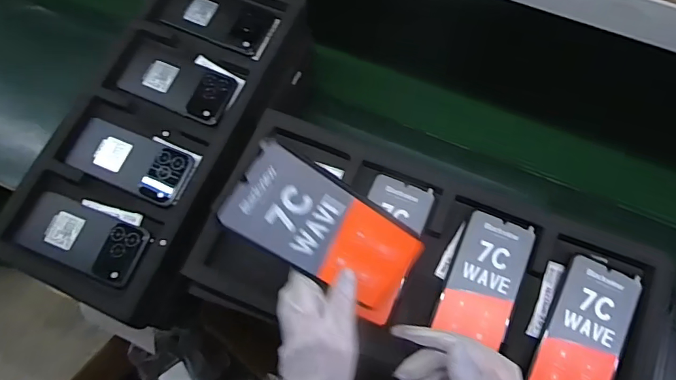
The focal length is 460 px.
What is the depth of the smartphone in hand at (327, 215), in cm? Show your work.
Edge pixels: (244, 176), (405, 274)
Real span across the view ≈ 15.0 cm
Apparent span = √((405 - 244)² + (274 - 176)²) = 188 px
Distance = focal length × real span / apparent span = 460 × 15.0 / 188 = 36.7 cm
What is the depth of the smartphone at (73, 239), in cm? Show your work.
Edge pixels: (28, 214), (137, 261)
Real span across the view ≈ 14.7 cm
Apparent span = √((137 - 28)² + (261 - 214)²) = 119 px
Distance = focal length × real span / apparent span = 460 × 14.7 / 119 = 56.8 cm
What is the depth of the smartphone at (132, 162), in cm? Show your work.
Edge pixels: (78, 136), (187, 184)
Real span across the view ≈ 15.5 cm
Apparent span = √((187 - 78)² + (184 - 136)²) = 119 px
Distance = focal length × real span / apparent span = 460 × 15.5 / 119 = 59.9 cm
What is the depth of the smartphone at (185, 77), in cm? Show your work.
Edge pixels: (131, 58), (234, 102)
Real span across the view ≈ 15.3 cm
Apparent span = √((234 - 131)² + (102 - 58)²) = 112 px
Distance = focal length × real span / apparent span = 460 × 15.3 / 112 = 62.8 cm
